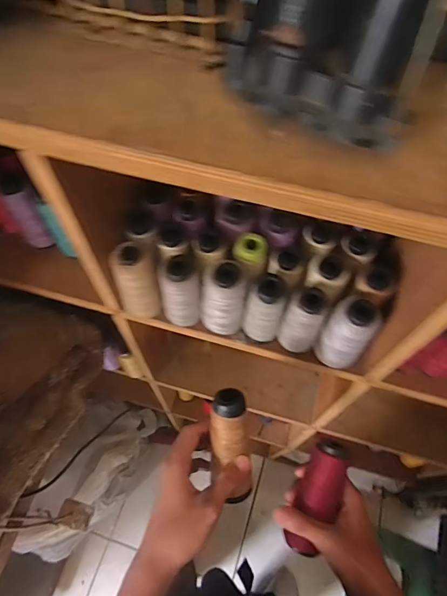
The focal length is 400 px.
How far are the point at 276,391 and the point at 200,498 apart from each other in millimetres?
453

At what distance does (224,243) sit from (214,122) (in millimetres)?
190

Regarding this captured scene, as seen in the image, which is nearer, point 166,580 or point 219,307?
point 166,580

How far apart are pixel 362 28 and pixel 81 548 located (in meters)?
1.435

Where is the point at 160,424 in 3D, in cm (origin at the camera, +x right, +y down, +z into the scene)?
(-19.7, 39.1, 122.9)

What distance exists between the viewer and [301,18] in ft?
0.733

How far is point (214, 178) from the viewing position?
0.864ft

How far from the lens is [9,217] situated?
0.524m

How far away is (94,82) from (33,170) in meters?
0.082

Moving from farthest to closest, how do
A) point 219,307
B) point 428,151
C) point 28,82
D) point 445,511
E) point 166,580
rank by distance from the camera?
point 445,511, point 219,307, point 166,580, point 28,82, point 428,151

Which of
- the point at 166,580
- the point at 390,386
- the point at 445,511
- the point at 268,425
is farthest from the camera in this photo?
the point at 445,511

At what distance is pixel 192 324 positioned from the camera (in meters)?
0.502

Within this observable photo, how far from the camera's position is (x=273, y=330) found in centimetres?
46.7

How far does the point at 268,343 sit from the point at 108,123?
1.035 feet

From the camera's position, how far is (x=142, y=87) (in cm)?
29.3

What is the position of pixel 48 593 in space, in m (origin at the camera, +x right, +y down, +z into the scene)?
(-0.501, 0.847, 1.137)

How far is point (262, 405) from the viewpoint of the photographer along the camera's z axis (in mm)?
785

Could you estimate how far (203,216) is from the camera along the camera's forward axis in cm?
46.1

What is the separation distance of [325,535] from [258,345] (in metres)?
0.216

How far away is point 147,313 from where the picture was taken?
1.680ft

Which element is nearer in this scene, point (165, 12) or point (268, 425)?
point (165, 12)

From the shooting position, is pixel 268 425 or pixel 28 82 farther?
pixel 268 425

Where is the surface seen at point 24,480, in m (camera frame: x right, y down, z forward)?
(-0.268, 0.246, 0.532)
